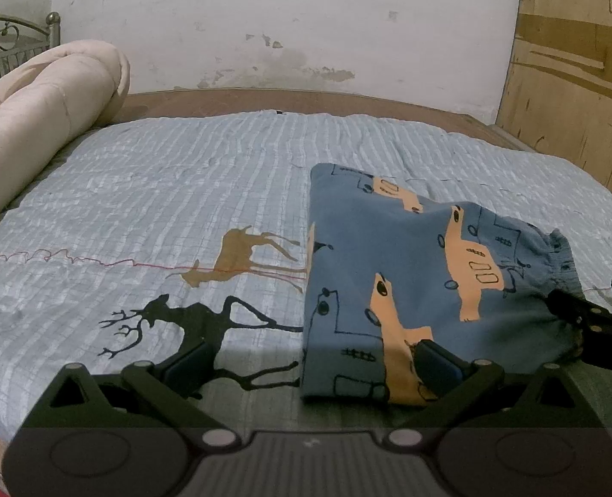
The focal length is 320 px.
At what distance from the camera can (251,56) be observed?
1.209 meters

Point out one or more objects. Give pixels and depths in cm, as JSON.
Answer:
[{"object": "pants", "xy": [399, 281], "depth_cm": 17.8}, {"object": "striped bedspread", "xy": [160, 195], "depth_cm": 30.6}]

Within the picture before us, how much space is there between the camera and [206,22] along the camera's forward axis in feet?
3.609

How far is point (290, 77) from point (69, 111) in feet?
3.445

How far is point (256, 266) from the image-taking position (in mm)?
213

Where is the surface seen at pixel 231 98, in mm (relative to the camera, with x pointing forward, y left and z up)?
(1039, 269, 546)

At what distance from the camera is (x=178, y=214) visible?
271mm

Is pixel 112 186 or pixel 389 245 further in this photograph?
pixel 112 186

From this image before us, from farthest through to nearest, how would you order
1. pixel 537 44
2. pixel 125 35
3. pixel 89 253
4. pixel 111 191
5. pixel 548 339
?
pixel 125 35 → pixel 537 44 → pixel 111 191 → pixel 89 253 → pixel 548 339

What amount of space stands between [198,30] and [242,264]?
4.647 ft

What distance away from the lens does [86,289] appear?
18.4cm

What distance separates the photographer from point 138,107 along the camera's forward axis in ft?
3.193

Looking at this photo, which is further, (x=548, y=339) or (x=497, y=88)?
(x=497, y=88)

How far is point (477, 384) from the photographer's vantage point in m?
0.076

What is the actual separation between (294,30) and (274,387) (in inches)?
56.05

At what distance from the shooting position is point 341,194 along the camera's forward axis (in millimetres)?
226

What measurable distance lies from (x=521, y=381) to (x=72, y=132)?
70.1 centimetres

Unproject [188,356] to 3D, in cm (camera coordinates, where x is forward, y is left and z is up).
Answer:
(11.5, 4.7, -4.2)
